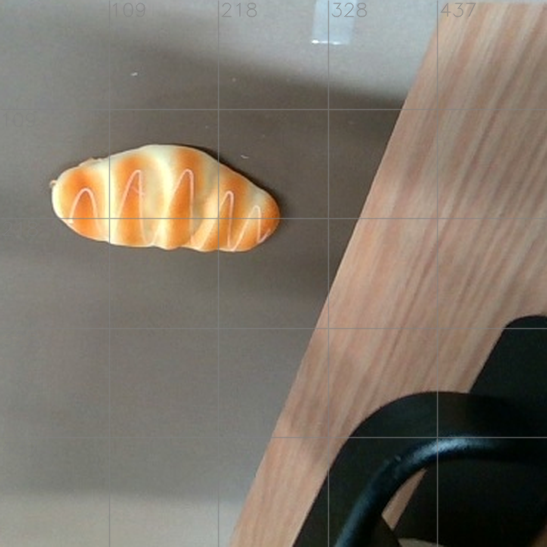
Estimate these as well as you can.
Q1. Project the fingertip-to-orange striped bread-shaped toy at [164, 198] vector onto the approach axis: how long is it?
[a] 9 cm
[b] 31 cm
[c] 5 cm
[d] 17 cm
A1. d

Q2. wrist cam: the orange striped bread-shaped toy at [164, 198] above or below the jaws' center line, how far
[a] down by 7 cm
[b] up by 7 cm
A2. b

